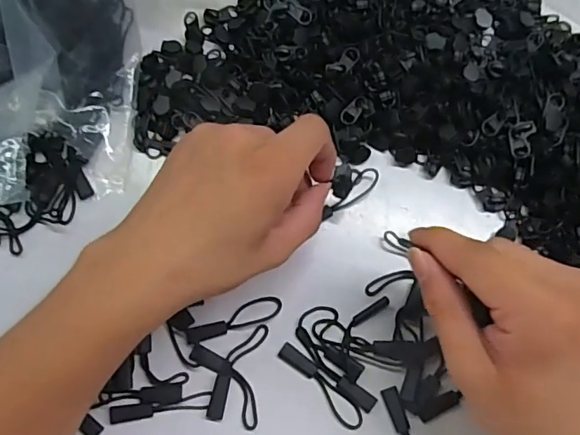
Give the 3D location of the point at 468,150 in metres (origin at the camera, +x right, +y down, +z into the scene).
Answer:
(0.111, -0.042, 0.311)

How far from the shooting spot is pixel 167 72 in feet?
1.08

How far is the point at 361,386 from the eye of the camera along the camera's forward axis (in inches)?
11.28

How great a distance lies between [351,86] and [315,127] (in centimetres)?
8.1

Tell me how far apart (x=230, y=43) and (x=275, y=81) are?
47 mm

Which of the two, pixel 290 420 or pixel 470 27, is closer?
pixel 290 420

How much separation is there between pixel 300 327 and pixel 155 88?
17.9cm

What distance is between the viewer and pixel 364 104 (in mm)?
308

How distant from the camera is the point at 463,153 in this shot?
31.1cm

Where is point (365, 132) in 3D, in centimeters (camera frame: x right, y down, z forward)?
(4.7, -5.4, 31.6)

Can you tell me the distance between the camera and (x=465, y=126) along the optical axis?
0.986ft

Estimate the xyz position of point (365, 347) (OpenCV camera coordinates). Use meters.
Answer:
(0.044, 0.076, 0.291)

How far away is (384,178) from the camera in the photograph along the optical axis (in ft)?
1.05

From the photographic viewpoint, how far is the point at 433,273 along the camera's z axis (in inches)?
8.93

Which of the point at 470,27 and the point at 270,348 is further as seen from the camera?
the point at 470,27

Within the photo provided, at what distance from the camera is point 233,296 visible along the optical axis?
0.988ft

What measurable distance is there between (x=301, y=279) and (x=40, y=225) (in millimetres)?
168

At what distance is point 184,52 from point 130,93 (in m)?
0.04

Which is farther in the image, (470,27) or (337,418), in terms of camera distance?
(470,27)

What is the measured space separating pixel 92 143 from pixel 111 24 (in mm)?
76

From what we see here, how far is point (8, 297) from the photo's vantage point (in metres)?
0.31
